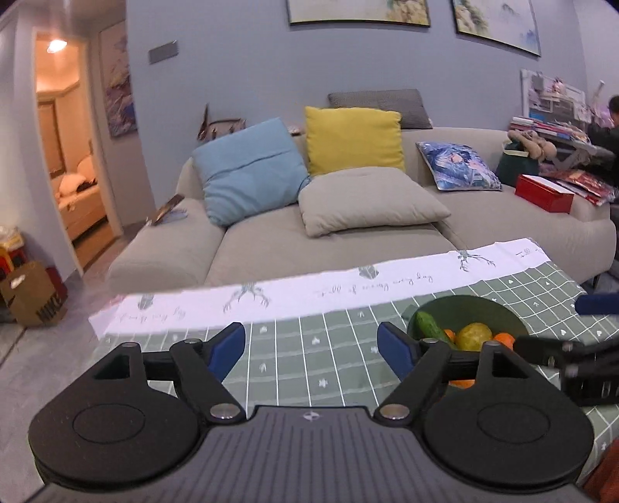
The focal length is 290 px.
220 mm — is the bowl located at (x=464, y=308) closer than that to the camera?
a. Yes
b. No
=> b
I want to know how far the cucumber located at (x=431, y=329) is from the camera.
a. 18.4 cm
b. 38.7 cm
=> b
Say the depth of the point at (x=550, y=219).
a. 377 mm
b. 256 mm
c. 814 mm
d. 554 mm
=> c
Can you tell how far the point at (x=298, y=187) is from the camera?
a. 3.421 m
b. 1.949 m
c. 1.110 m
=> c
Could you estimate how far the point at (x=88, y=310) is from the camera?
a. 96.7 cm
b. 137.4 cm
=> b
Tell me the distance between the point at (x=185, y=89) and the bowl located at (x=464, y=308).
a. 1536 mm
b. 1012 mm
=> a
